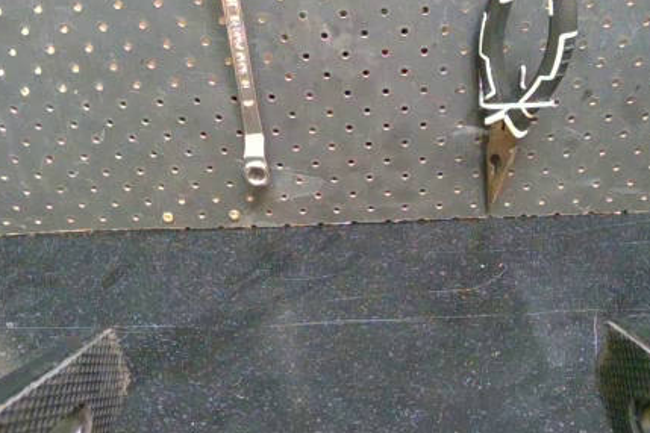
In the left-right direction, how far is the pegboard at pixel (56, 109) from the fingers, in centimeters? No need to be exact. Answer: 22 left
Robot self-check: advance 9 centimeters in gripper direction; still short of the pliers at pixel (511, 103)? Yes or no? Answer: Yes.
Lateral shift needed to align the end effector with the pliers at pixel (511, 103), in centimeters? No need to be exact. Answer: 9 right
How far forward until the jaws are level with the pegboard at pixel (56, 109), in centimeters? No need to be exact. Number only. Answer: 24
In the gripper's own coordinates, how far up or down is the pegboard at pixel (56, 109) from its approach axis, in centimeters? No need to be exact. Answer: 4 down
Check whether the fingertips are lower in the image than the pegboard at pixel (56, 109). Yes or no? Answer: Yes.
